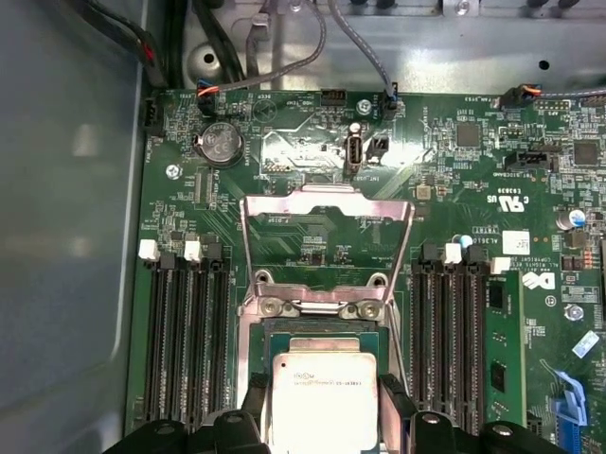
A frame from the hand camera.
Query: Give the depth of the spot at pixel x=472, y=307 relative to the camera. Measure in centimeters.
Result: About 17.3 cm
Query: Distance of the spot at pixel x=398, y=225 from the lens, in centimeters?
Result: About 18.3 cm
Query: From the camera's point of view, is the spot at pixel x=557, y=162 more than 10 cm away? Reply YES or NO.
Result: YES
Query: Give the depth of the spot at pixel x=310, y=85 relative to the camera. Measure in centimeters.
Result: About 20.4 cm
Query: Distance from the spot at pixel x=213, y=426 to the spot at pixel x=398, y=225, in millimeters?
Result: About 121 mm
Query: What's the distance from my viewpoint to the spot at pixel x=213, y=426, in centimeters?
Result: About 10.2 cm
